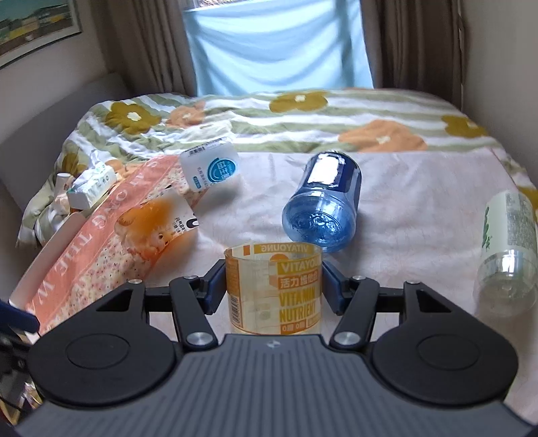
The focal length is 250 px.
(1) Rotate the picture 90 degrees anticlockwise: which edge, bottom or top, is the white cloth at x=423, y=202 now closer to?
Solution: top
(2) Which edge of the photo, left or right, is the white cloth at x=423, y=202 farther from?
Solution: left
